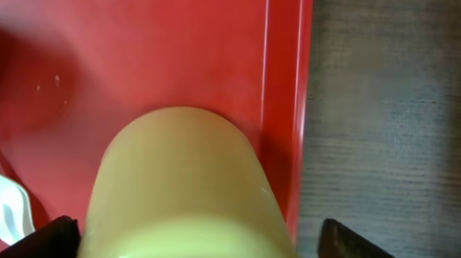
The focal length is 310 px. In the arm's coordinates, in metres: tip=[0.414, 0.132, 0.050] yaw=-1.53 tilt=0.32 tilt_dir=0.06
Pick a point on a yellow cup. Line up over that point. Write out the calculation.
Yellow cup: at (185, 233)
Spot straight below the gripper: (196, 232)
Error right in the image: about -0.003 m
Error up in the image: about 0.011 m
Image right, in the arm's axes = (cos(yaw), sin(yaw)) = (cos(-1.53), sin(-1.53)) = (0.041, -0.999)
Image up, in the arm's axes = (-sin(yaw), cos(yaw)) = (0.999, 0.041)
Move = error right * image right + error up * image up = -0.003 * (0.041, -0.999) + 0.011 * (0.999, 0.041) = (0.011, 0.003) m
Goal = tip + move = (0.414, 0.132) + (0.011, 0.003) = (0.425, 0.135) m
Length of the move = sqrt(0.011^2 + 0.003^2) = 0.011 m
Already lined up (within 0.02 m)? 0.011 < 0.02, so yes
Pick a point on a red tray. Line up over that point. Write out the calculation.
Red tray: at (121, 32)
Spot straight below the gripper: (196, 232)
Error right in the image: about -0.036 m
Error up in the image: about 0.070 m
Image right, in the arm's axes = (cos(yaw), sin(yaw)) = (cos(-1.53), sin(-1.53)) = (0.041, -0.999)
Image up, in the arm's axes = (-sin(yaw), cos(yaw)) = (0.999, 0.041)
Move = error right * image right + error up * image up = -0.036 * (0.041, -0.999) + 0.070 * (0.999, 0.041) = (0.068, 0.039) m
Goal = tip + move = (0.414, 0.132) + (0.068, 0.039) = (0.482, 0.171) m
Length of the move = sqrt(0.068^2 + 0.039^2) = 0.078 m
Already lined up (within 0.02 m)? 0.078 >= 0.02, so no
